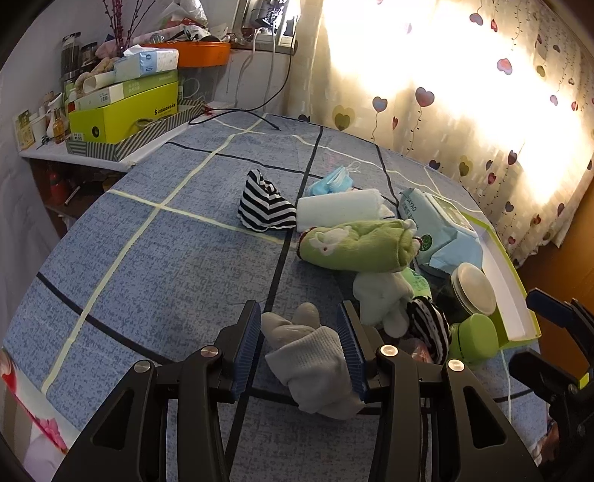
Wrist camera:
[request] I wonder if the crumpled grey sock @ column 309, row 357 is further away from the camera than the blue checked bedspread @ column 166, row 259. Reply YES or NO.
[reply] NO.
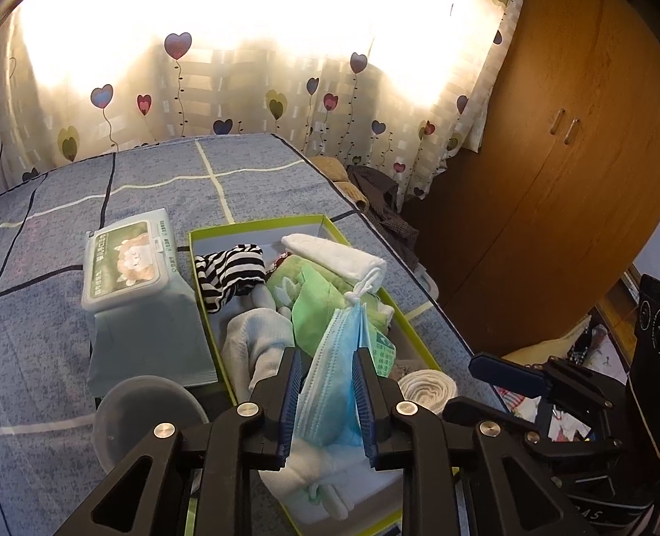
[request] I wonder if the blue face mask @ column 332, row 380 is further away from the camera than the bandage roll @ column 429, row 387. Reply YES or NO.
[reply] NO.
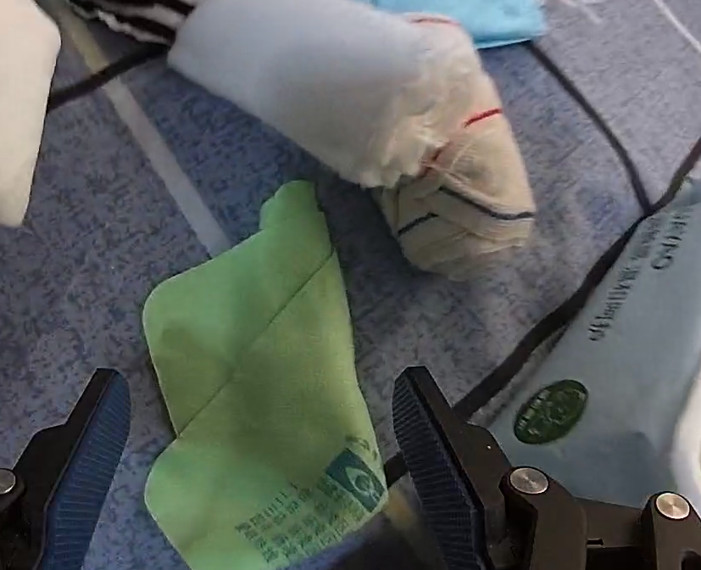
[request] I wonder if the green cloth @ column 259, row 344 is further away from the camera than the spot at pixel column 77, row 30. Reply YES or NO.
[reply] NO.
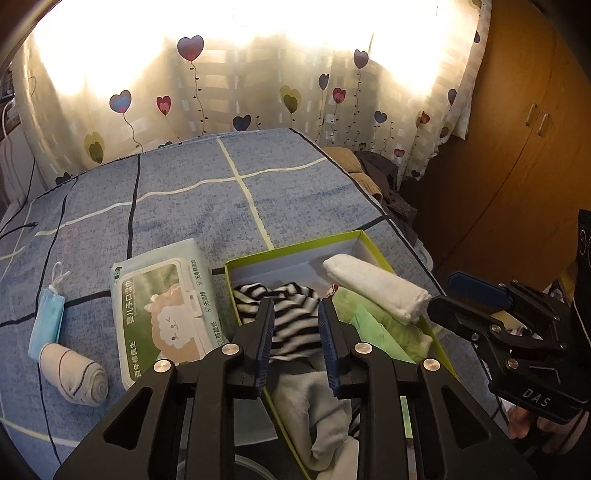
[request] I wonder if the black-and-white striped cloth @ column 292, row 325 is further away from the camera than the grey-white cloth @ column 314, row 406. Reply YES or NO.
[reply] YES.
